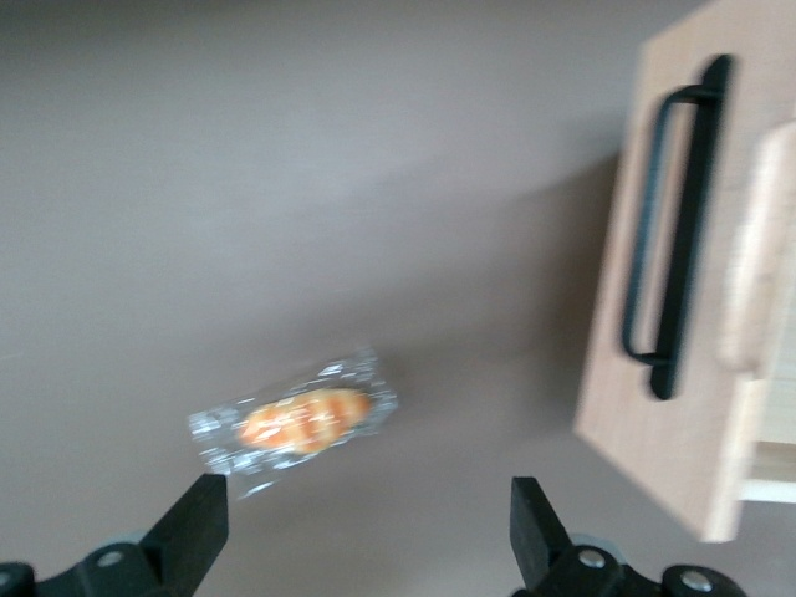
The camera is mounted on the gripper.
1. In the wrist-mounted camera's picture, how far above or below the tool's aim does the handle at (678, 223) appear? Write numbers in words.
up by eight centimetres
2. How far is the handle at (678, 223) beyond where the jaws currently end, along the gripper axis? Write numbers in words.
sixteen centimetres
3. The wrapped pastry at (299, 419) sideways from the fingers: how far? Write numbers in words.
left by nine centimetres
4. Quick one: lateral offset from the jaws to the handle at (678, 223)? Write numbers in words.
right by nineteen centimetres
